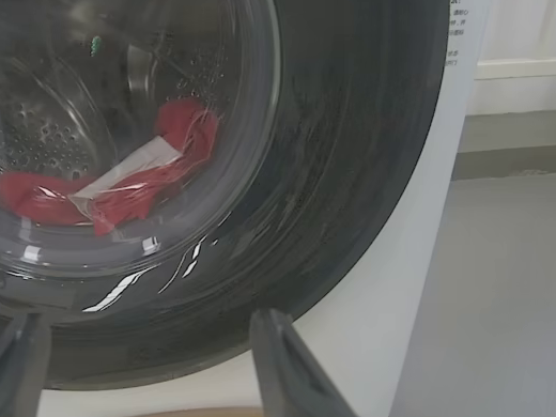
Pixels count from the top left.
What's the distance to the spot at (90,203) from the camera position? Answer in a sentence.
=> The spot at (90,203) has a depth from the camera of 46.9 centimeters.
Could you estimate how far the spot at (457,307) is from the camera? Answer in a sentence.
=> The distance between the lens and the spot at (457,307) is 90.6 centimeters.
Range to the spot at (258,274)? Answer in a sentence.
=> In camera coordinates, the spot at (258,274) has a depth of 39.3 centimeters.
What's the depth to the spot at (65,60)? Answer in a sentence.
=> The spot at (65,60) lies at roughly 40.7 centimeters from the camera.
Determine whether the spot at (286,91) is positioned at a distance of less than 20 centimeters from the camera. (Y/N)
=> N.
Is the spot at (468,157) or is the spot at (527,240) the farther one from the camera? Answer in a sentence.
=> Of the spot at (468,157) and the spot at (527,240), the one farther from the camera is the spot at (468,157).
